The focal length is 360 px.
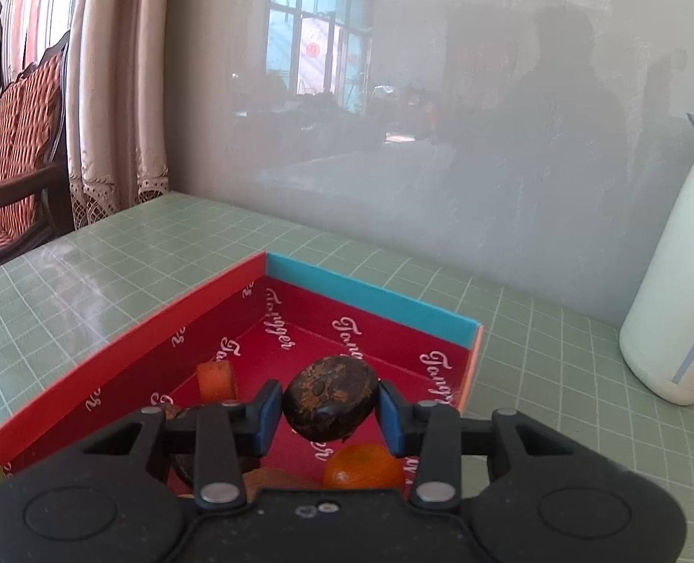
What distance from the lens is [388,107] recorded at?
0.407m

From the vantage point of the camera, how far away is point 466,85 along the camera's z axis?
1.157 ft

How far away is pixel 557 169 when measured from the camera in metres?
0.338

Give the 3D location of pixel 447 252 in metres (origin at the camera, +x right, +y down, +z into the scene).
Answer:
(0.124, -0.037, 0.443)

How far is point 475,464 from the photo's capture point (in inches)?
7.31

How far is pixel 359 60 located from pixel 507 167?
0.221 meters

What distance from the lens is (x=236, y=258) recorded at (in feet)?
1.248

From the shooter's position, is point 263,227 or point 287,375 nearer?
point 287,375

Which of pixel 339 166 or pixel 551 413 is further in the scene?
pixel 339 166

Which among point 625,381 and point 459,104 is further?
point 459,104

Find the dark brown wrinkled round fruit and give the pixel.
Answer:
(331,399)

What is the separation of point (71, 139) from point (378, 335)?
647 mm

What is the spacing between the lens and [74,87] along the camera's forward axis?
1.465 ft

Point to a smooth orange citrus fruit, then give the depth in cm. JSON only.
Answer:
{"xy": [362, 467], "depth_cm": 14.4}

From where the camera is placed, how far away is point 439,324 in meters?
0.230

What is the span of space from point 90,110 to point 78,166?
0.111 meters

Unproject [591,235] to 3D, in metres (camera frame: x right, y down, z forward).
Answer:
(0.275, -0.055, 0.342)

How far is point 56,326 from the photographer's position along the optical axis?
24.4cm

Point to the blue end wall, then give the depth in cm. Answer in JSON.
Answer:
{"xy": [367, 295], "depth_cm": 24.9}

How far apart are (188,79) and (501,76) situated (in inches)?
19.83
